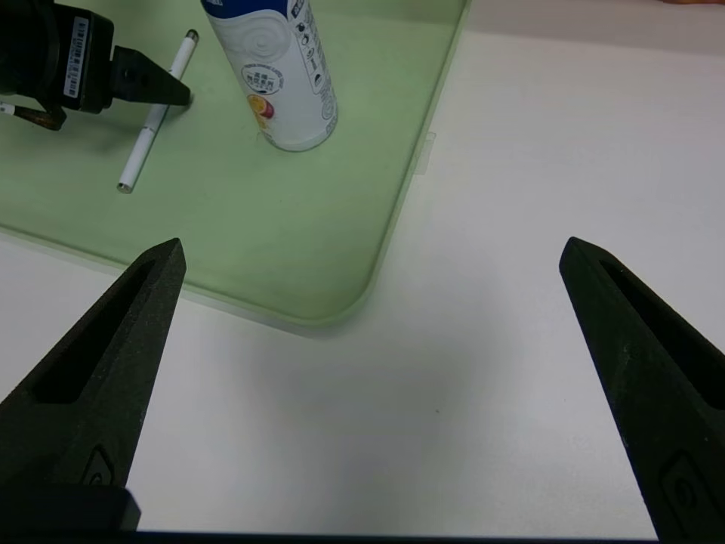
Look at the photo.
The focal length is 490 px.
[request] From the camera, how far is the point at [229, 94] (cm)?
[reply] 33.7 cm
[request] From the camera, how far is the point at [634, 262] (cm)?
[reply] 25.9 cm
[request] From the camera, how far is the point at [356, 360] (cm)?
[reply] 25.7 cm
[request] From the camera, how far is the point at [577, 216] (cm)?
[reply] 27.3 cm
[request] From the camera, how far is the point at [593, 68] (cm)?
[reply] 30.9 cm
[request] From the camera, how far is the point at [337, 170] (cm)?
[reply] 30.2 cm
